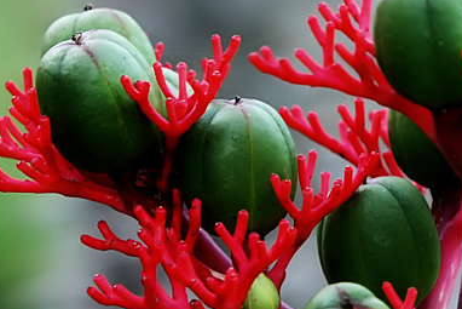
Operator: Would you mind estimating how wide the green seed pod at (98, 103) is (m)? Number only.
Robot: 0.014
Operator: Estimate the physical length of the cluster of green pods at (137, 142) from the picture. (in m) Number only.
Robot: 0.029
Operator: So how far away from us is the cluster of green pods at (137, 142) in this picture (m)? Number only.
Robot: 0.138
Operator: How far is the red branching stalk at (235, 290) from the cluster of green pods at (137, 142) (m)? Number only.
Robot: 0.018
